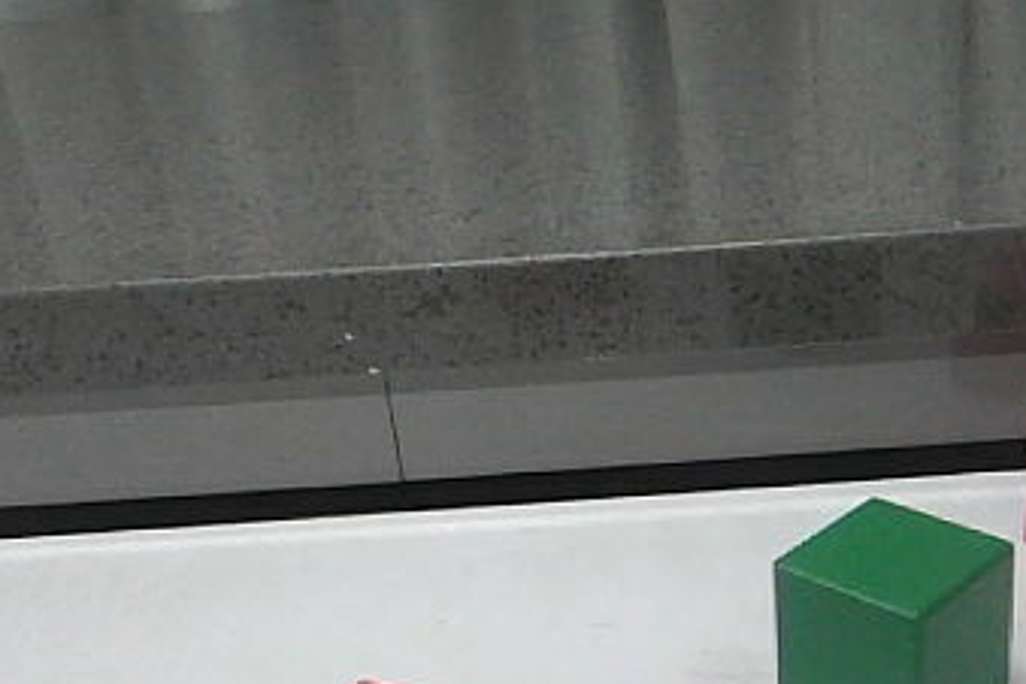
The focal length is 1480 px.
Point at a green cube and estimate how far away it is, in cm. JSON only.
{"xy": [891, 597], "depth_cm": 38.2}
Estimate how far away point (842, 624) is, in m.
0.393
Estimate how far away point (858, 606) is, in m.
0.386
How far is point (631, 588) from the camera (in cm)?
48.9
